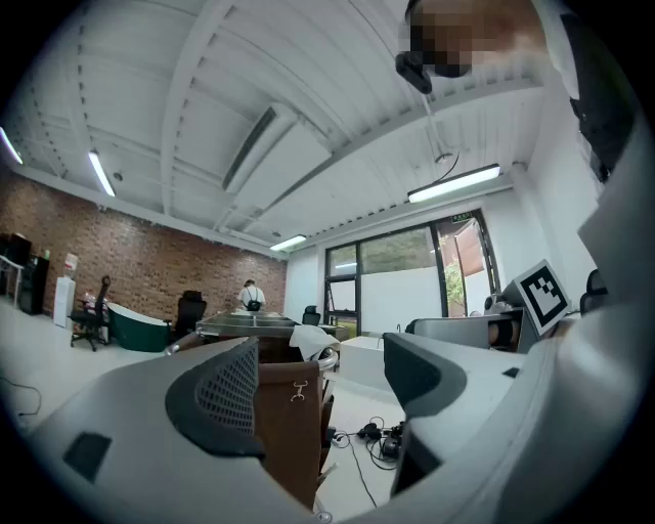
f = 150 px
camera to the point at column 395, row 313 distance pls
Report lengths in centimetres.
Approximately 287.0 cm

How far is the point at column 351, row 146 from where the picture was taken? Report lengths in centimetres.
Approximately 155.0 cm

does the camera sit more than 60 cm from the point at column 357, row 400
Yes

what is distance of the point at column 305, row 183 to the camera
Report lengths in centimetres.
Approximately 200.7 cm

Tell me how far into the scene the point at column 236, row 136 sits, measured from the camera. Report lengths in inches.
Approximately 54.7 in

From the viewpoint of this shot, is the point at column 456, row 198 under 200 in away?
Yes

